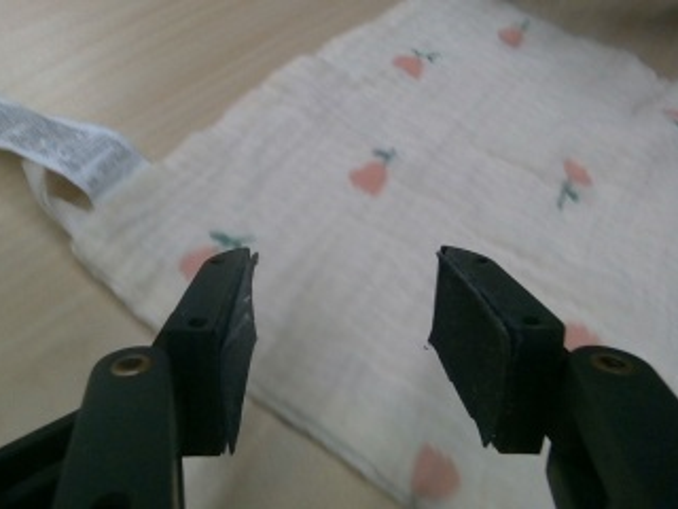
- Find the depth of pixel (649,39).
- Looks like 29.0 centimetres.
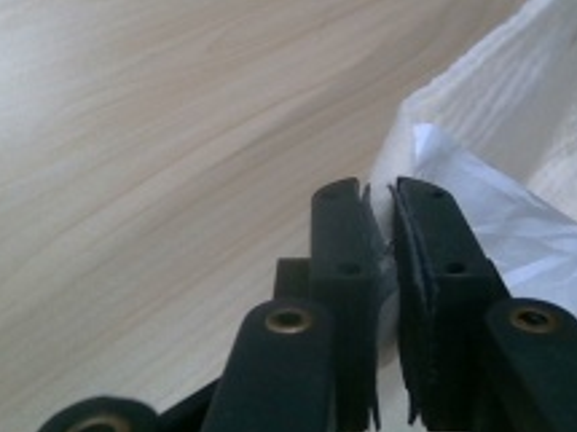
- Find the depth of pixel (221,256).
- Looks like 22.5 centimetres.
